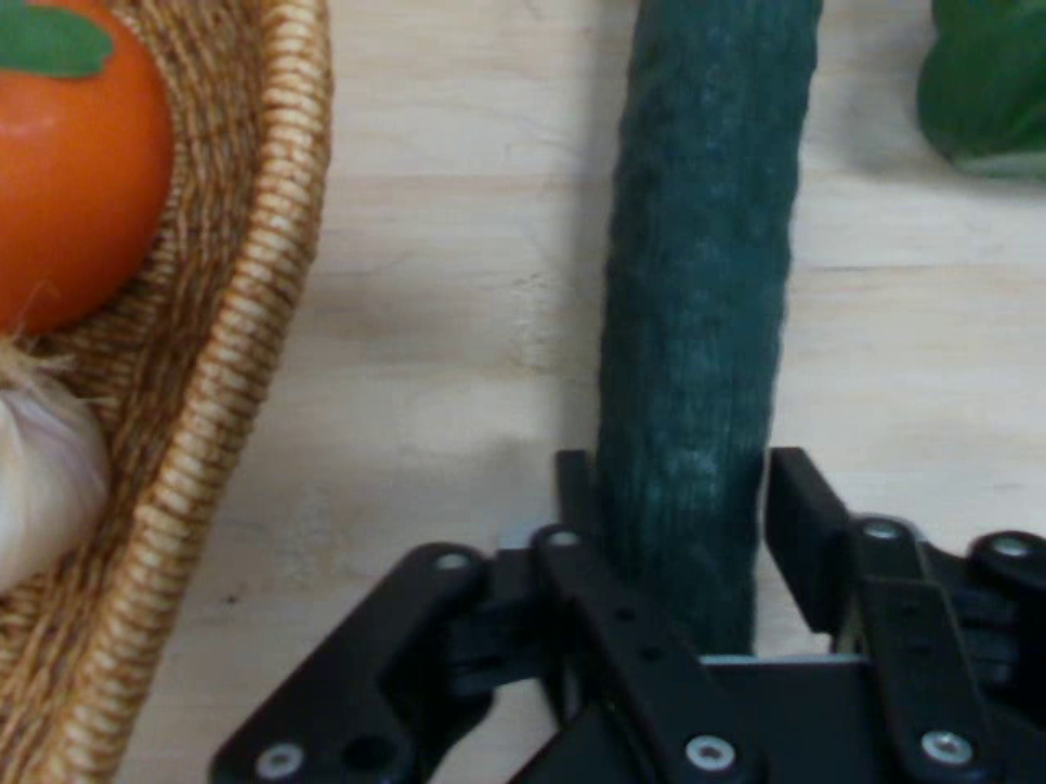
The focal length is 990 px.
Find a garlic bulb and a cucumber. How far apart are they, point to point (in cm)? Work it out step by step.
Garlic bulb: pixel (41, 474), depth ≈ 18.2 cm
Cucumber: pixel (710, 245), depth ≈ 18.8 cm
Difference in the image plane ≈ 13.1 cm
Depth difference = 18.8 − 18.2 = 0.6 cm
Straight-line distance = √(difference in the image plane² + depth difference²) = √(13.1² + 0.6²) = 13.1 cm
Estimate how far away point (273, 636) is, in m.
0.22
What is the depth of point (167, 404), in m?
0.22
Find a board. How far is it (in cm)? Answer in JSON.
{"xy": [442, 325], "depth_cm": 23.4}
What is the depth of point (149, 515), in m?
0.15
